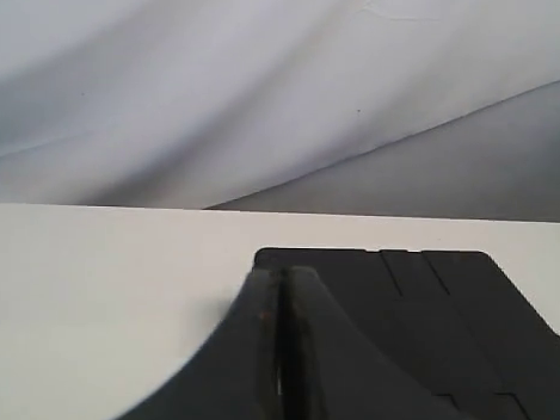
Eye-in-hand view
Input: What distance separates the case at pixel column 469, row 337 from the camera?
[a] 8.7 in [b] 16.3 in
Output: b
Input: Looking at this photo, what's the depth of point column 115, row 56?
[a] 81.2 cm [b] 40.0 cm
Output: a
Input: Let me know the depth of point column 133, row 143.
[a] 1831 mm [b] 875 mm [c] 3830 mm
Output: b
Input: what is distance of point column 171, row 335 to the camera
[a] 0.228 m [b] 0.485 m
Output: b
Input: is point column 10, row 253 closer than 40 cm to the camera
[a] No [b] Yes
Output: a
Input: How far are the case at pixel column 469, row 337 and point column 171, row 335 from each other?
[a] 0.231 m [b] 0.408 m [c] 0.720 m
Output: a
